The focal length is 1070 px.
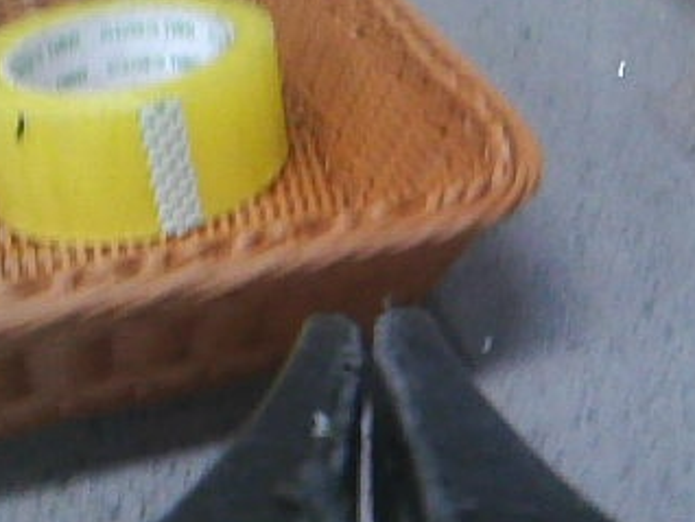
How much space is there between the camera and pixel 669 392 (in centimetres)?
30.2

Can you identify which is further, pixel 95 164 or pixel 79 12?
pixel 79 12

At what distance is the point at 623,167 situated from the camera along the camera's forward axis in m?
0.404

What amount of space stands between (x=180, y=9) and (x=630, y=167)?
180 millimetres

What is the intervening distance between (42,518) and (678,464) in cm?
16.1

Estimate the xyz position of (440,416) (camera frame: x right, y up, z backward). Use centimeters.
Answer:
(0.7, -1.2, -8.8)

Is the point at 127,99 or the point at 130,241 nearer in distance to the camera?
the point at 127,99

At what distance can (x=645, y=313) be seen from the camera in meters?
0.331

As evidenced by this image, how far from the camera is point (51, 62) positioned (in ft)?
1.304

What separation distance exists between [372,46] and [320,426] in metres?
0.310

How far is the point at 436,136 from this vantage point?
33.1 centimetres

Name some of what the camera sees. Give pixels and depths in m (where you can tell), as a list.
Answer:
- tape (125, 110): 0.329 m
- brown wicker basket (377, 202)

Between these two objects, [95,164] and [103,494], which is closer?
[103,494]

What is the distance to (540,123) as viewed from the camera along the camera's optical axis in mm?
436

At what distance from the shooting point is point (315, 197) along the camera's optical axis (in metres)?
0.375

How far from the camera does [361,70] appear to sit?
38.7cm

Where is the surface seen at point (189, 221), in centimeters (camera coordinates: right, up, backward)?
(-5.2, 1.3, -35.7)

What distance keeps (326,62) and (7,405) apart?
190 millimetres
